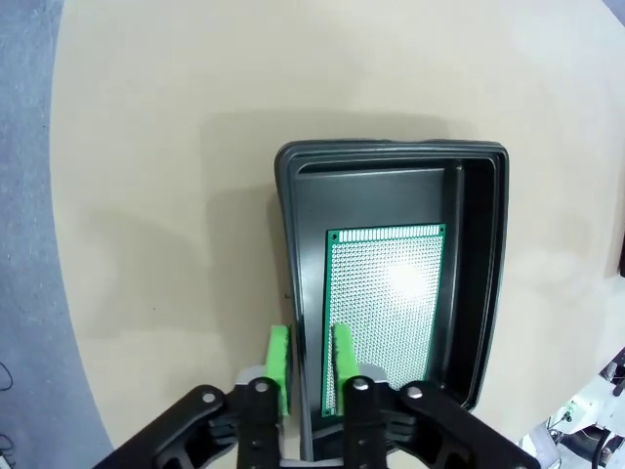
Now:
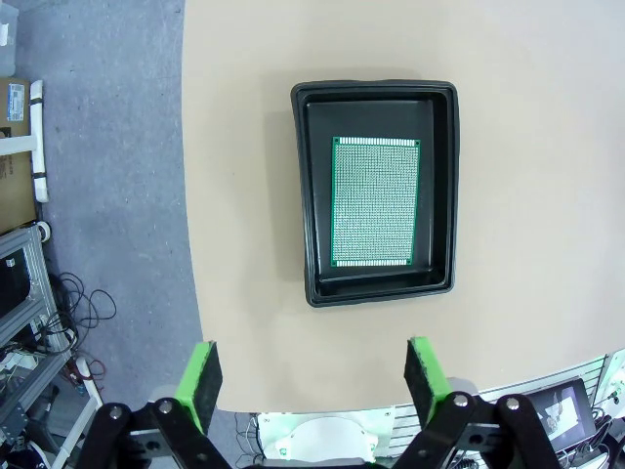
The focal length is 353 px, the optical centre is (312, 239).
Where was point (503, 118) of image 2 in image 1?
[525, 182]
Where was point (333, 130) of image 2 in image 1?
[331, 220]
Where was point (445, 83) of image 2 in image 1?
[495, 145]
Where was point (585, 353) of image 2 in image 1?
[561, 401]
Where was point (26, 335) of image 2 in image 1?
out of view
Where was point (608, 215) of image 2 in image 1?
[594, 268]
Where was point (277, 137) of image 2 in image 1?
[233, 238]
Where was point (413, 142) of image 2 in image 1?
[437, 228]
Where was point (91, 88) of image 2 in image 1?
out of view
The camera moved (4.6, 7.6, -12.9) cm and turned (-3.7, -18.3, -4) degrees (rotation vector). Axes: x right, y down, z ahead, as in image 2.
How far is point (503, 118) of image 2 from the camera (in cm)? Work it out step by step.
Same point in image 1: (525, 182)
Lens distortion: too large to triangulate
Estimated depth ≈ 29.9 cm
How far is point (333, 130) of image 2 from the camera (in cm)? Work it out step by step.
Same point in image 1: (331, 220)
Lens distortion: small
Without the rotation = (331, 220) rotated by (3.7, 18.3, 4) degrees = (453, 200)
Shift in x = 453 - 333 = 120 px
Pixels from centre = 453 - 312 = 141 px
Depth = (focal length × move right - pixels from centre × move ahead) / shift = (353 × 4.6 - 141 × (-12.9)) / 120 = (1623.8 - (-1818.9)) / 120 = 3442.7 / 120 = 28.7 cm
